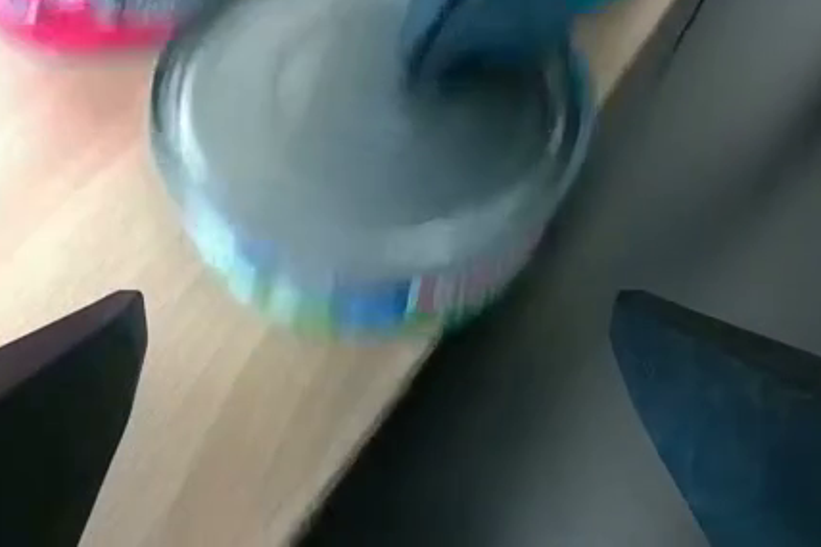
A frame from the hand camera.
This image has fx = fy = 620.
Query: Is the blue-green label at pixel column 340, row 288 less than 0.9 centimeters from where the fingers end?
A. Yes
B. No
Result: B
